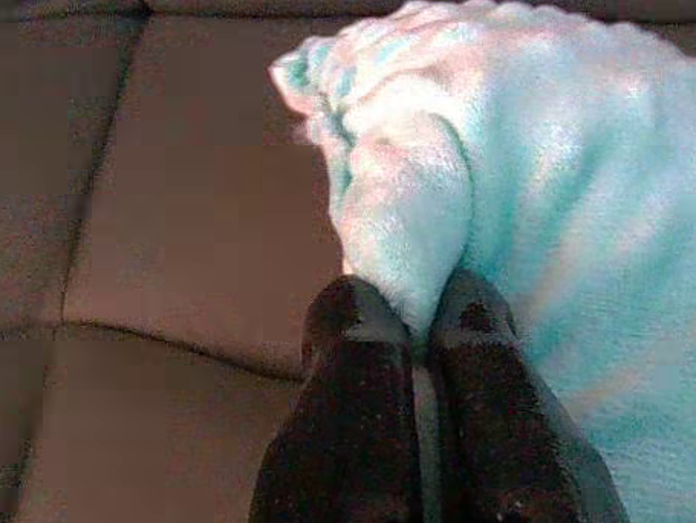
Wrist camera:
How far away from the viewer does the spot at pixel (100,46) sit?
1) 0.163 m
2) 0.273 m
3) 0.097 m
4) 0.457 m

4

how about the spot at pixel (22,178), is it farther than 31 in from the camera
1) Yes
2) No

2

